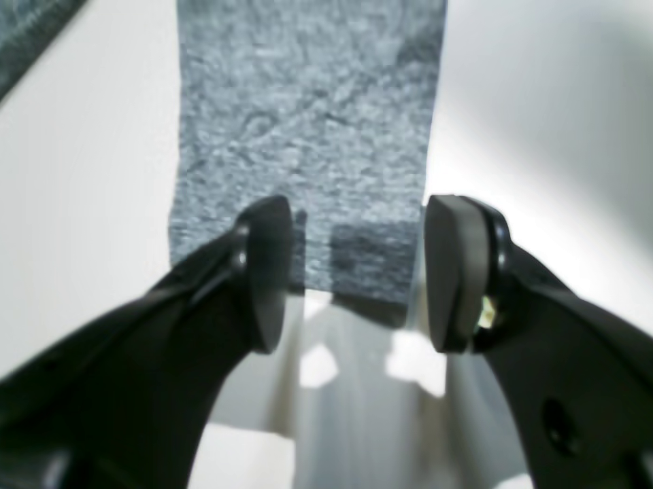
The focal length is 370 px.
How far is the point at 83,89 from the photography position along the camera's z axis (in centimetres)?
18.8

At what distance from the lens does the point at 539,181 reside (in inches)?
5.28

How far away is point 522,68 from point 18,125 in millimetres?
235

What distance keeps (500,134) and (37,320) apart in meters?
0.232

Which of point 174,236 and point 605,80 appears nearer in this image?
point 605,80

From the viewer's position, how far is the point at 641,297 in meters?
0.121

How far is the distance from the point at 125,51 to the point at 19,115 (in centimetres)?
6.4

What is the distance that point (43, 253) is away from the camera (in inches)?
7.70

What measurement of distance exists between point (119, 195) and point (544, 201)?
19.1 cm

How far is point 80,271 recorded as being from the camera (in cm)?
19.2

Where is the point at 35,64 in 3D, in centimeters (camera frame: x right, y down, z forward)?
(-14.1, -8.8, 19.6)

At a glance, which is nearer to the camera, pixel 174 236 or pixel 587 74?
pixel 587 74

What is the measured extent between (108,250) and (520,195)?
189 millimetres

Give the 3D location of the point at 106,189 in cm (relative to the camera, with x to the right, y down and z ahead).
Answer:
(-10.5, -2.7, 19.1)

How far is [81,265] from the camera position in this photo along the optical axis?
19.2 cm

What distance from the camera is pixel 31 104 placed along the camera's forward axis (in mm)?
195

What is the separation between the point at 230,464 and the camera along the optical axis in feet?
0.550

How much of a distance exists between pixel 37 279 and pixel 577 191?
247mm

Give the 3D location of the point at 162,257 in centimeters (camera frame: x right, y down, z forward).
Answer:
(-7.8, 0.6, 18.7)

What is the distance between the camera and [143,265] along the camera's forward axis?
18.9cm

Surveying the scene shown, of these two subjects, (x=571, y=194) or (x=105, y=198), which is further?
(x=105, y=198)
